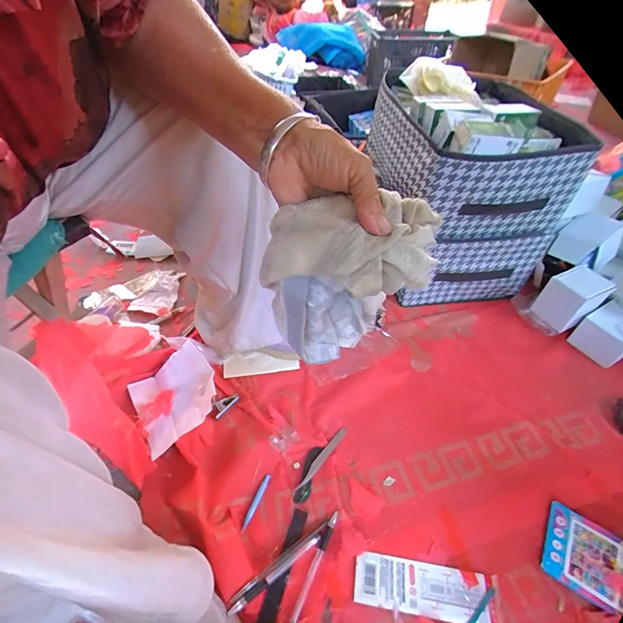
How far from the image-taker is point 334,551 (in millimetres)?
426

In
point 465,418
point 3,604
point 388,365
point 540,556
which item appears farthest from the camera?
point 388,365

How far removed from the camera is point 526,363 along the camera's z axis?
2.116 feet

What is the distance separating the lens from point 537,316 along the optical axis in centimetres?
68.6

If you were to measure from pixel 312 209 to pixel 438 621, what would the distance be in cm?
48.0

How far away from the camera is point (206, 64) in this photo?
247 mm

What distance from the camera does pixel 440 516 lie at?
0.454 m

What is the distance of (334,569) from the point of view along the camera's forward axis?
413 millimetres

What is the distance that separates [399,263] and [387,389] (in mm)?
414

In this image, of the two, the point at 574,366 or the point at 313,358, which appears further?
the point at 574,366

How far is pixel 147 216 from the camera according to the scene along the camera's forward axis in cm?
40.2

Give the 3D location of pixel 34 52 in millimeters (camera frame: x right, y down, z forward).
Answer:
(-152, -142, 180)

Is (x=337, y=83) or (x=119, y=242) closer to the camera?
(x=119, y=242)

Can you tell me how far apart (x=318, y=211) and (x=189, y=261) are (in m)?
0.221

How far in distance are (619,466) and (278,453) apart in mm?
518

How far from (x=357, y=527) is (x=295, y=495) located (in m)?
0.095

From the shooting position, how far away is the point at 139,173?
0.351m

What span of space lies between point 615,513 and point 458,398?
9.38 inches

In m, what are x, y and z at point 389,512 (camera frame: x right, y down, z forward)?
(0.107, 0.277, 0.455)

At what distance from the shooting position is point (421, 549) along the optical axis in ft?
1.406

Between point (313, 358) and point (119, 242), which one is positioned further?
point (119, 242)

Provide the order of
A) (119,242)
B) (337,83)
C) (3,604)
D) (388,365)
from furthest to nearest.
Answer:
(337,83), (119,242), (388,365), (3,604)

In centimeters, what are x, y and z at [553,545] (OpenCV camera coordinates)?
(31.4, 30.3, 42.8)
